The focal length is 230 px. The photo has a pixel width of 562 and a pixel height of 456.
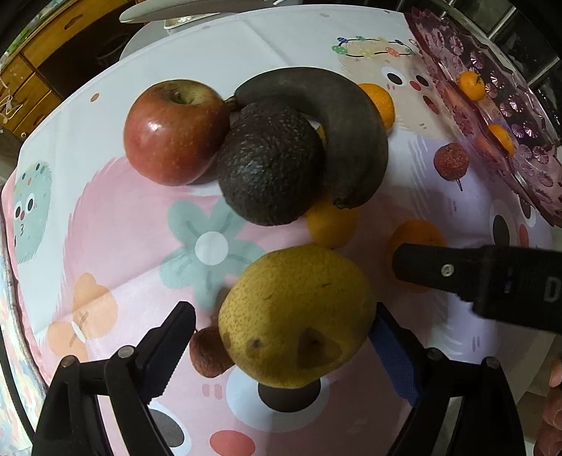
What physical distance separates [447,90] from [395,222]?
0.11 meters

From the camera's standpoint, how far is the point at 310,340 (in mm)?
84

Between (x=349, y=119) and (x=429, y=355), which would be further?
(x=349, y=119)

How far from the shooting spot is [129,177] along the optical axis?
0.474 ft

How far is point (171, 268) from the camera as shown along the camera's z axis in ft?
0.44

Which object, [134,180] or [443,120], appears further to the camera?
[443,120]

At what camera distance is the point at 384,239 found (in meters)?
0.15

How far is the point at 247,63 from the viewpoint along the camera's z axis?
0.563 feet

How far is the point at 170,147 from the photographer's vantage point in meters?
0.10

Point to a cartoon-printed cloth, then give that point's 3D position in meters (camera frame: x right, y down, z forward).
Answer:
[127,221], at (-0.107, -0.007, 0.138)

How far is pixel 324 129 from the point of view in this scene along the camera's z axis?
103 mm

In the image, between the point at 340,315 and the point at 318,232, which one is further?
the point at 318,232

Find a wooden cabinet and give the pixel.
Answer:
(38, 59)

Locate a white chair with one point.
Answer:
(188, 13)

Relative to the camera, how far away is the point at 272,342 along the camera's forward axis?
0.08 m

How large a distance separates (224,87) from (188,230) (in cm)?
12.2

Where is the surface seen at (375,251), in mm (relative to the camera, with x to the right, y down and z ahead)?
(63, 15, 145)

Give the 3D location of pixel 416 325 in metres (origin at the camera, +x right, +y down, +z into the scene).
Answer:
(0.098, 0.068, 0.137)

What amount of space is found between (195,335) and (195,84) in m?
0.14
